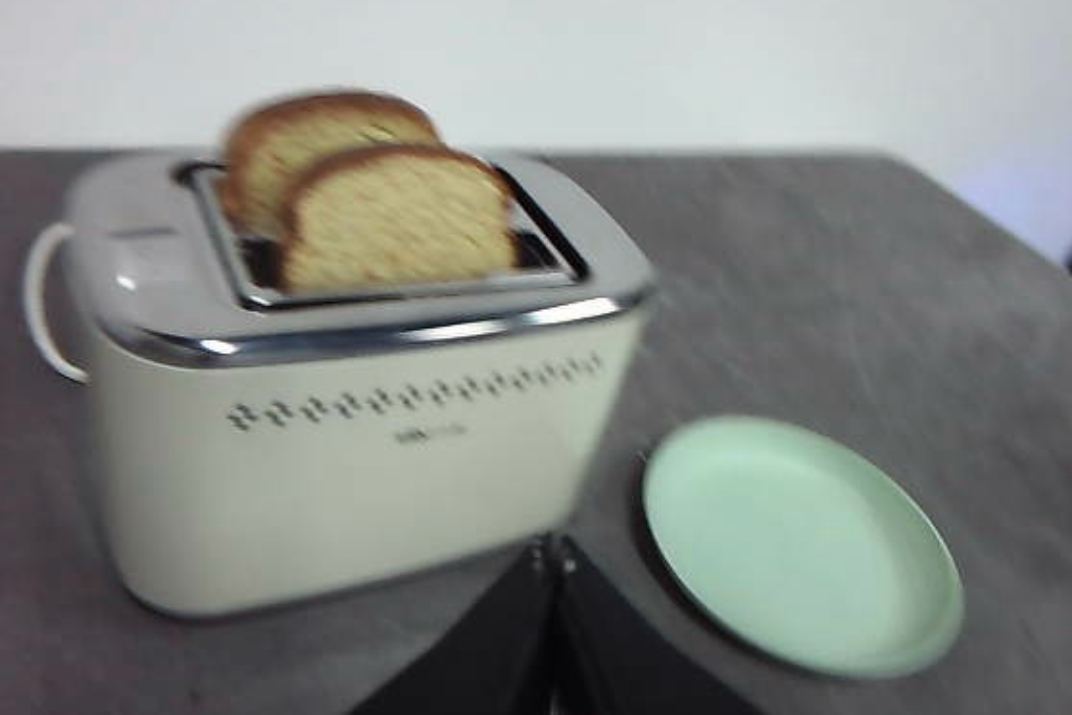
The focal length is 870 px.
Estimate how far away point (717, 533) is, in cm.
53.7
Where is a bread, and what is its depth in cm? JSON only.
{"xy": [283, 137], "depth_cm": 37.5}
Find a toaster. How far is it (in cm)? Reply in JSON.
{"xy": [292, 446], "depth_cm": 35.5}
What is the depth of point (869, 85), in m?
1.108
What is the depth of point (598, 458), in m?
0.577
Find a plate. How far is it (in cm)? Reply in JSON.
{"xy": [788, 537], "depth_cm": 54.8}
